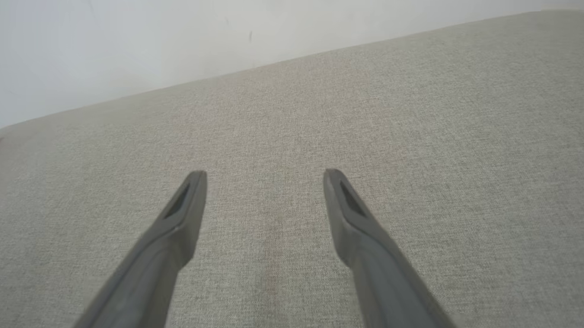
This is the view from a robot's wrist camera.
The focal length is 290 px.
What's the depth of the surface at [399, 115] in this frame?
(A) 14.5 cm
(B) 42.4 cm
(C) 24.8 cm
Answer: (C) 24.8 cm
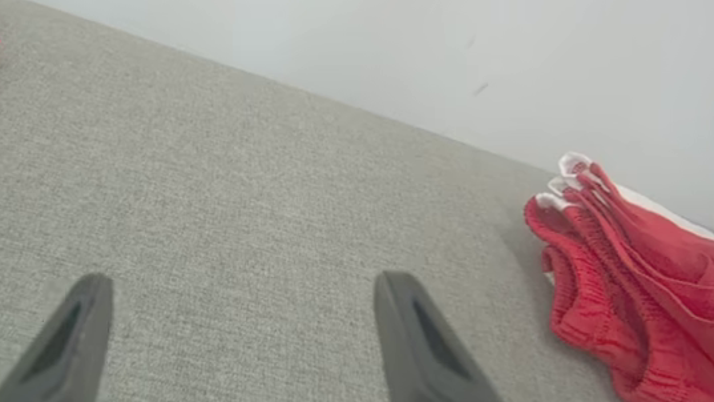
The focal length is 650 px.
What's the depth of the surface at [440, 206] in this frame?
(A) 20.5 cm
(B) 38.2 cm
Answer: (B) 38.2 cm
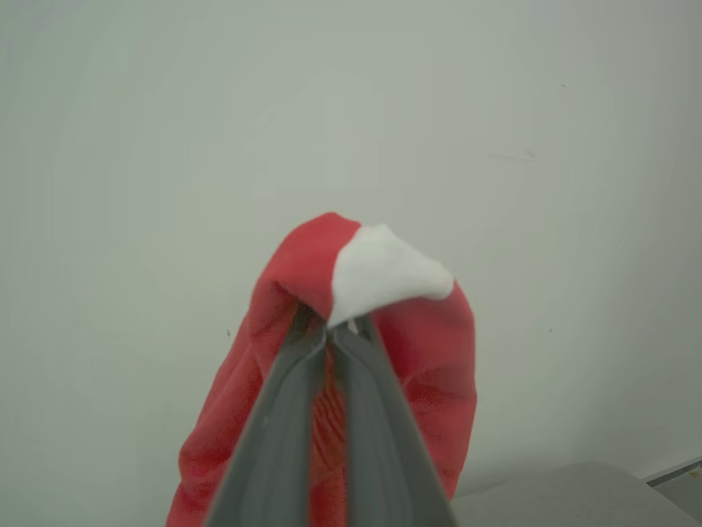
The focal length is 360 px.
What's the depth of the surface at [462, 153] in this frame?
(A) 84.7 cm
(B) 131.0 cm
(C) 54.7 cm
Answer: (C) 54.7 cm
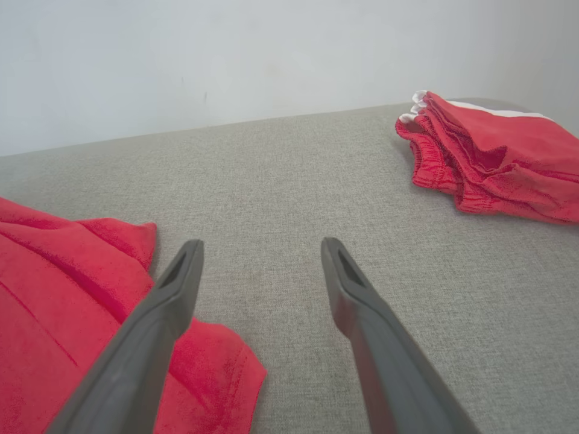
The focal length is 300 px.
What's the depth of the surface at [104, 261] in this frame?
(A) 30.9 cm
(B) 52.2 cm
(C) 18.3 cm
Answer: (C) 18.3 cm
